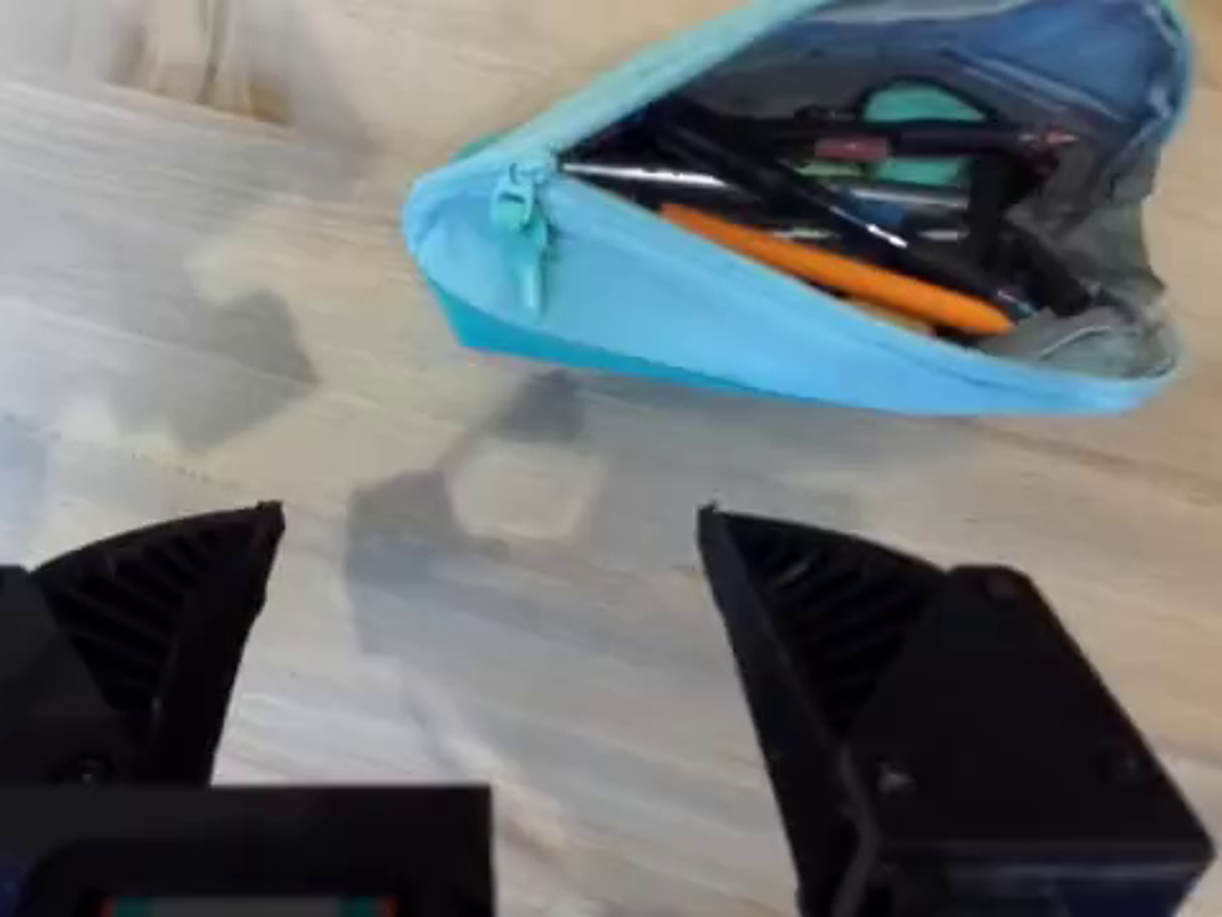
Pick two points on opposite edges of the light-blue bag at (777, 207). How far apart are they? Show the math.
Physical size ~ 22.1 cm
Edges: (408, 207), (1139, 207)
Size in pixels = 1139 - 408 = 731 px
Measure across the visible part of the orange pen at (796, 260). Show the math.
Physical size ~ 11.3 cm
Edges: (666, 218), (1010, 329)
Size in pixels = sqrt((1010 - 666)**2 + (329 - 218)**2) = 361 px
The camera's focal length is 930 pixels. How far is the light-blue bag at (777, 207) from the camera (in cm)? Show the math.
Distance from the camera = focal length * physical size / size in pixels = 930 * 22.1 / 731 = 28.1 cm
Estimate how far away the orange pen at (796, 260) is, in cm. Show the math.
Distance from the camera = focal length * physical size / size in pixels = 930 * 11.3 / 361 = 29.1 cm
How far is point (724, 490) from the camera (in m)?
0.34
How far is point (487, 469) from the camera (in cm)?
35.4
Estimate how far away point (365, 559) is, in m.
0.36
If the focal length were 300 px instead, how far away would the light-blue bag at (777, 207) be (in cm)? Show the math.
Distance from the camera = focal length * physical size / size in pixels = 300 * 22.1 / 731 = 9.1 cm
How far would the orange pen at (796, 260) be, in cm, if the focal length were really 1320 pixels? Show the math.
Distance from the camera = focal length * physical size / size in pixels = 1320 * 11.3 / 361 = 41.3 cm
